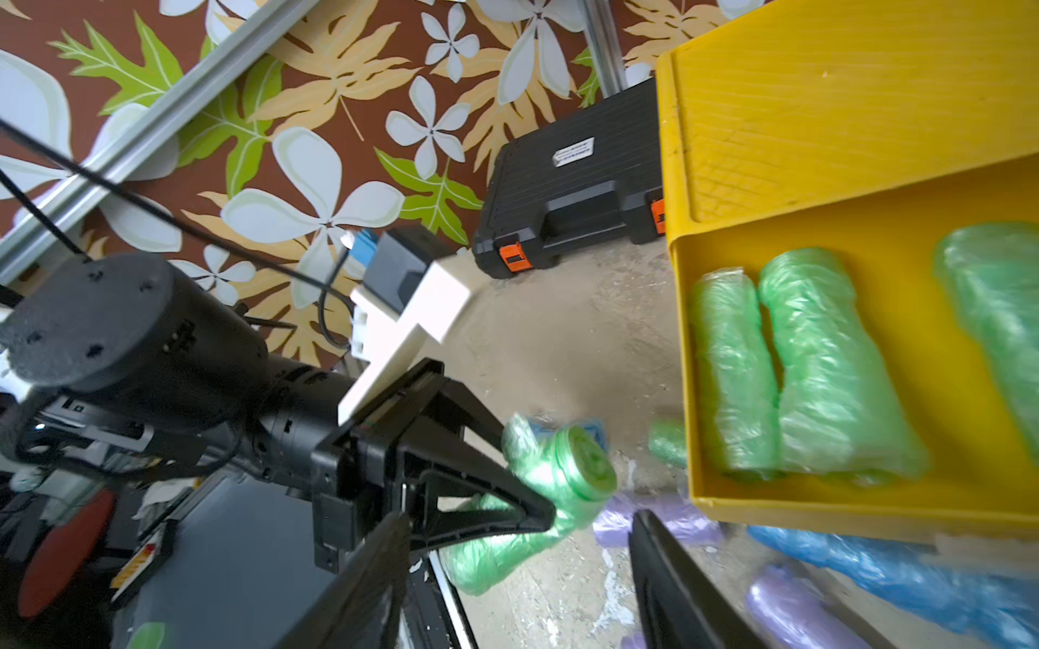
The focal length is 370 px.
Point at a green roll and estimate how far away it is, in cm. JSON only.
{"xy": [846, 431], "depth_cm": 15.4}
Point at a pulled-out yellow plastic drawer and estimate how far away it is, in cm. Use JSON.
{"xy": [824, 104], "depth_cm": 20.5}
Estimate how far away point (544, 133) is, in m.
0.648
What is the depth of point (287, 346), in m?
0.665
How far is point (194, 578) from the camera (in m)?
0.595
